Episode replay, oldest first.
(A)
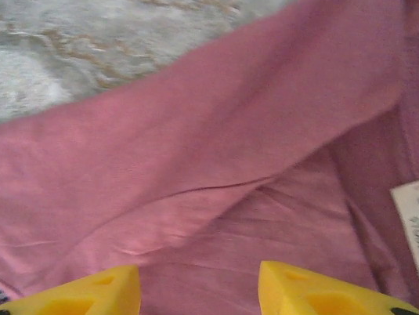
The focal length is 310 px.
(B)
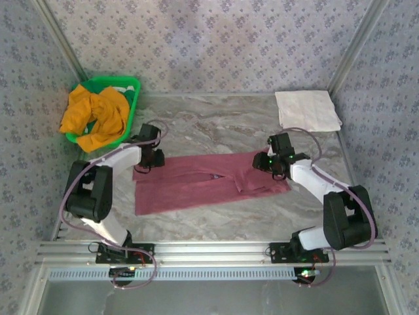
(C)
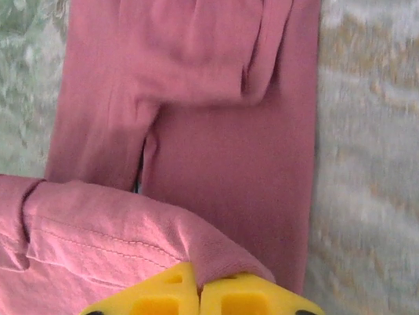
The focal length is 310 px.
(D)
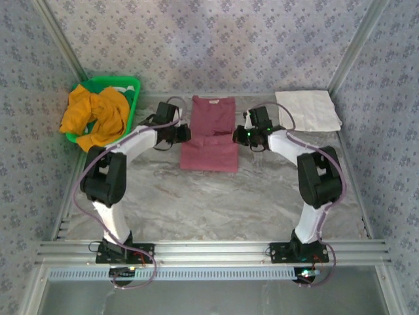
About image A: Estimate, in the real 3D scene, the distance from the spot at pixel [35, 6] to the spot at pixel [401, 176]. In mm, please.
228 millimeters
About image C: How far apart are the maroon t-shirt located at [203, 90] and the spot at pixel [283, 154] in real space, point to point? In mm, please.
56 millimeters
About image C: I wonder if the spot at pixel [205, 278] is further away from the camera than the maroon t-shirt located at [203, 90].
no
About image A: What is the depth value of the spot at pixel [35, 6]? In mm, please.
193 millimeters
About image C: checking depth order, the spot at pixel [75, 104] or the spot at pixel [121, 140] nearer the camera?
the spot at pixel [121, 140]
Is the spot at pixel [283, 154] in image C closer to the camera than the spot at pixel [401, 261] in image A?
no
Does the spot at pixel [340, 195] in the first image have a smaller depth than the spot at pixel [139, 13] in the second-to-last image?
yes
